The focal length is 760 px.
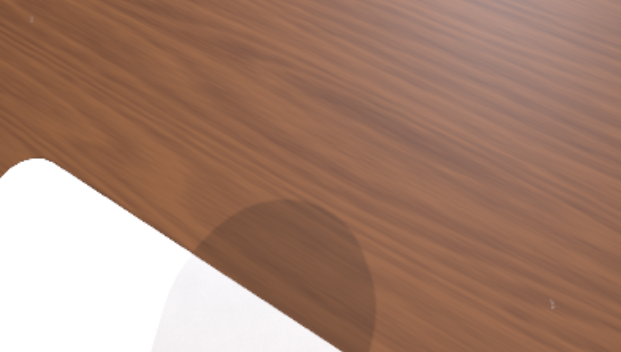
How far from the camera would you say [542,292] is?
0.245m

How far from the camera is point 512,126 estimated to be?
10.68 inches

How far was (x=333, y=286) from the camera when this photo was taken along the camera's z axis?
0.888 feet

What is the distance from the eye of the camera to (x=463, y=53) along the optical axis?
0.290 meters

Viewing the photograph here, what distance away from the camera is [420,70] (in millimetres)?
293

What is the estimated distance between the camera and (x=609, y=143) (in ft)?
0.842

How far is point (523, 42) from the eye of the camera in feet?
0.929
